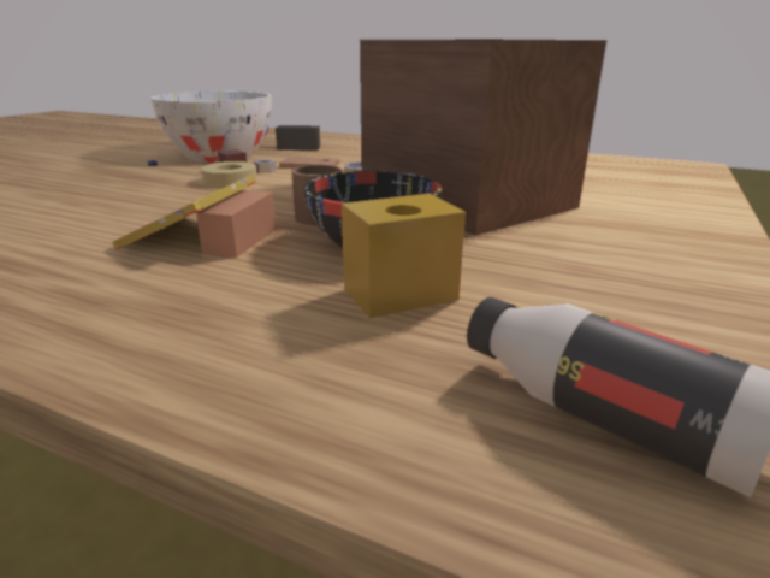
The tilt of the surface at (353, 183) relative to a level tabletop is 80°.
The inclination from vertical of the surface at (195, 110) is 5°.
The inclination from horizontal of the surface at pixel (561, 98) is 90°.
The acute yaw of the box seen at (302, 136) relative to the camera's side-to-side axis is 3°.
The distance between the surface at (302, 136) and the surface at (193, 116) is 19 centimeters.
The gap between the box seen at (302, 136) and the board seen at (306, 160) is 9 centimeters.
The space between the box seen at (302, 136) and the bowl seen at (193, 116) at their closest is 2 centimeters.
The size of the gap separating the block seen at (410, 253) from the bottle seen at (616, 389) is 6 centimeters.
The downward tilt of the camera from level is 25°.
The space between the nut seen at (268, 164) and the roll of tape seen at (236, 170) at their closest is 2 centimeters.
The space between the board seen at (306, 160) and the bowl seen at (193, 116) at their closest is 5 centimeters.
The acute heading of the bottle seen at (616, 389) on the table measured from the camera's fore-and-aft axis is 47°.
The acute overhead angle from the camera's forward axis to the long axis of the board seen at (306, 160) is 81°.
